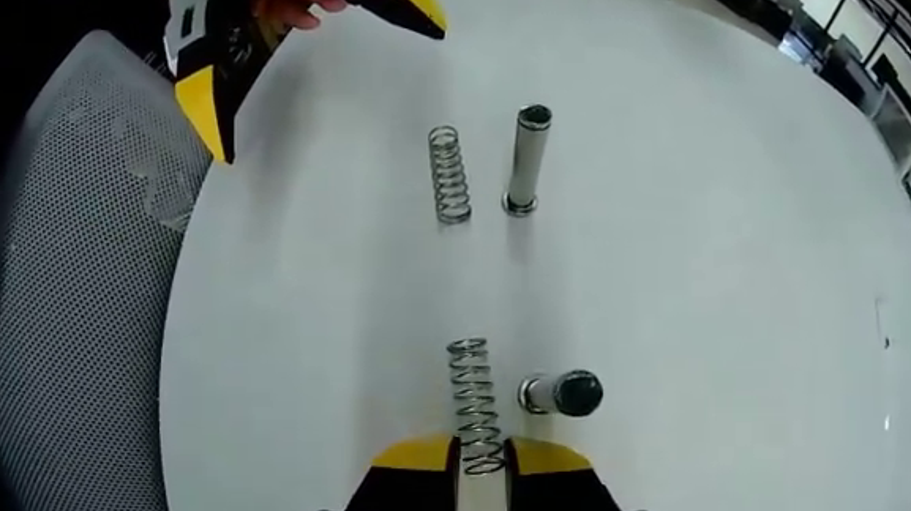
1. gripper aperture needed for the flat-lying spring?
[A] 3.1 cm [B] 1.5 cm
B
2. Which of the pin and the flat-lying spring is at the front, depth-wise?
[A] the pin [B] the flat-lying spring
A
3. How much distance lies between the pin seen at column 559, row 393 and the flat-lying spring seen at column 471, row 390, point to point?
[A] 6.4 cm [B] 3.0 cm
A
